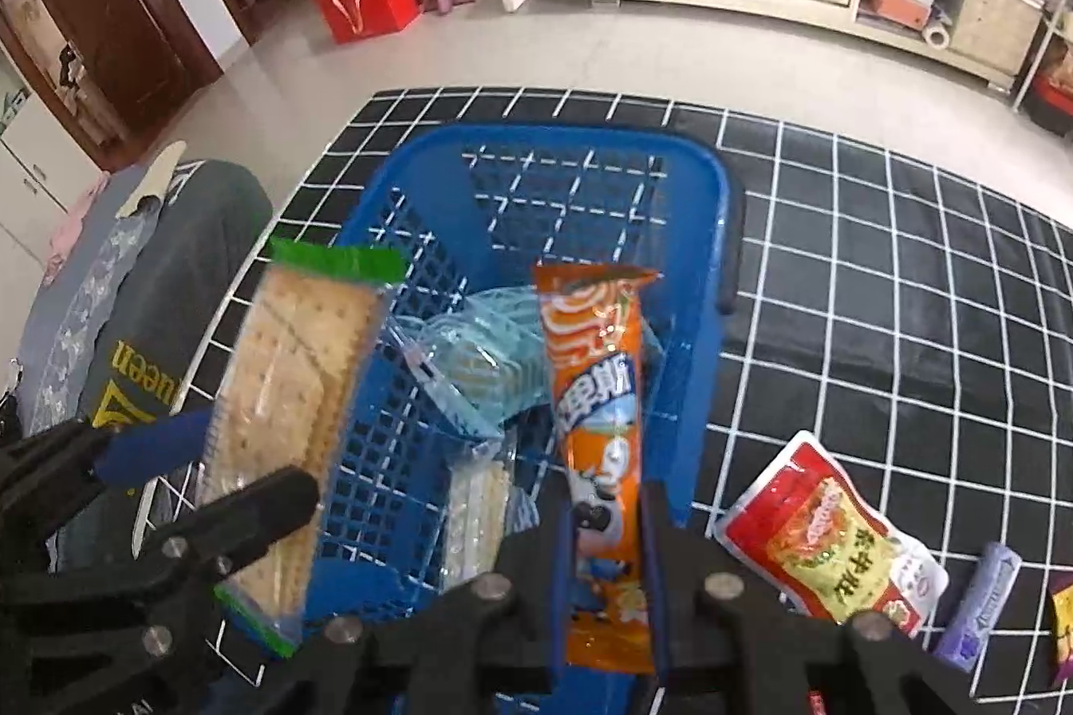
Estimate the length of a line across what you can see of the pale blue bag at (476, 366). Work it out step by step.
Actual size ≈ 7.0 cm
Edges: (461, 306), (495, 437)
Size in pixels = sqrt((495 - 461)^2 + (437 - 306)^2) = 135 px
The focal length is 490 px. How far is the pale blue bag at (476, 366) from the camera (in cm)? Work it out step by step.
Distance = focal length * actual size / size in pixels = 490 * 7.0 / 135 = 25.4 cm
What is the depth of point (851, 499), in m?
0.241
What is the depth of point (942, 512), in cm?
23.7
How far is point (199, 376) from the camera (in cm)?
33.6
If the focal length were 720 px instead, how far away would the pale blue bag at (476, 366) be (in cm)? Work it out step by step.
Distance = focal length * actual size / size in pixels = 720 * 7.0 / 135 = 37.3 cm
